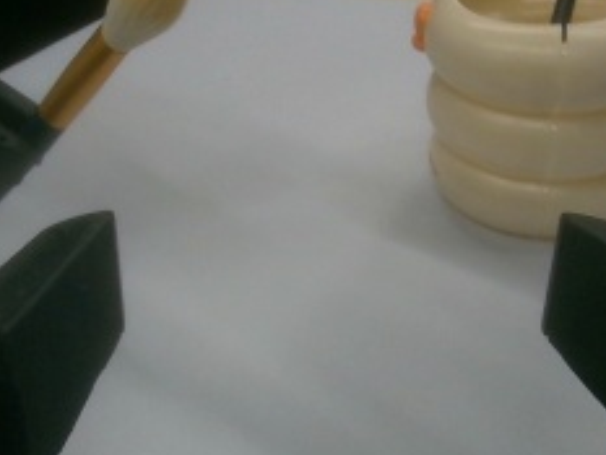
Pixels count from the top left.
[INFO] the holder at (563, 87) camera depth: 7.9 in.
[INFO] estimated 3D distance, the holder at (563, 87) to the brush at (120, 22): 6.0 in.
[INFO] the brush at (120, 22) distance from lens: 6.8 in.
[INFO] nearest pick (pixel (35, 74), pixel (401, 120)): Pixel (401, 120).
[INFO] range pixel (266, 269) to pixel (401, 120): 5.4 in.
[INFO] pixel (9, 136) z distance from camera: 8.0 in.
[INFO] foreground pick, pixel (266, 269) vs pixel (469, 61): Pixel (469, 61).
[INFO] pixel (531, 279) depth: 9.6 in.
